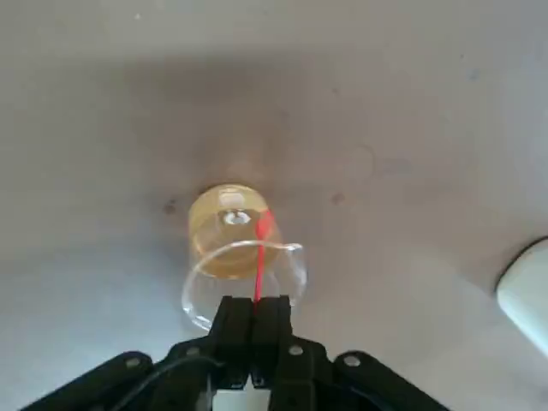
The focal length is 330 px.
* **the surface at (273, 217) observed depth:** 29.0 centimeters
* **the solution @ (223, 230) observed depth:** 21.6 centimeters
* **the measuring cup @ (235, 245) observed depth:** 19.3 centimeters
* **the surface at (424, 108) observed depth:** 27.9 centimeters
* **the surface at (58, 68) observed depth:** 20.8 centimeters
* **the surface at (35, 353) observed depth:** 31.4 centimeters
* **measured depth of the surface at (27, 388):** 33.3 centimeters
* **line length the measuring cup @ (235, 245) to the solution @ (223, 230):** 2.7 centimeters
